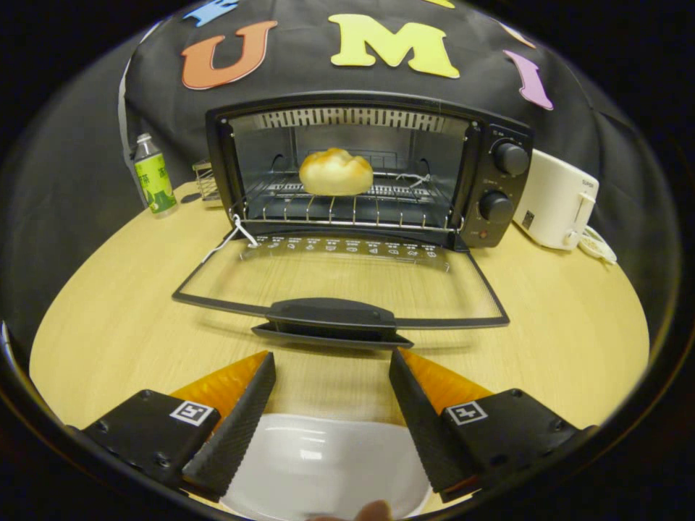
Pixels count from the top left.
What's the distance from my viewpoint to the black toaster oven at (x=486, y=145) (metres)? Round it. Along the camera's viewing axis, the black toaster oven at (x=486, y=145) is 0.16 m out.
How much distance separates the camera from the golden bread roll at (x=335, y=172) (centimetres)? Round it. The range from the camera to the golden bread roll at (x=335, y=172) is 21 cm.
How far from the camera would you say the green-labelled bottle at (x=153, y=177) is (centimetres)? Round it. The camera is separated from the green-labelled bottle at (x=153, y=177) by 30 cm.
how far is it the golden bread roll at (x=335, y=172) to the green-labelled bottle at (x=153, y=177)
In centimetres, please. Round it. Taking depth into account, the golden bread roll at (x=335, y=172) and the green-labelled bottle at (x=153, y=177) are 36 cm apart.
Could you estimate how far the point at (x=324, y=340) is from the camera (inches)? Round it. The z-distance from the camera to the point at (x=324, y=340) is 6 in.
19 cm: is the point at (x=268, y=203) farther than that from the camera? Yes
